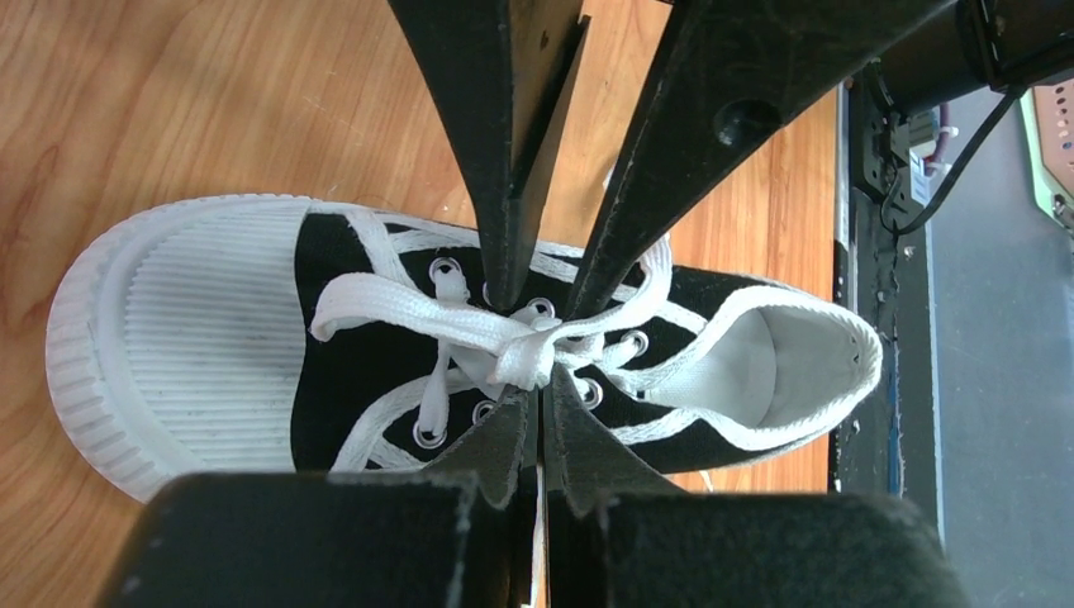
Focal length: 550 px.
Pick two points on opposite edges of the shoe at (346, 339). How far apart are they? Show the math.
Physical size ≈ 21.9 cm
Edges: (45, 355), (850, 313)
Apparent size = √((850 - 45)² + (355 - 313)²) = 806 px
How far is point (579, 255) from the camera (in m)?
0.166
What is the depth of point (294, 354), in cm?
13.0
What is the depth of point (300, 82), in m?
0.182
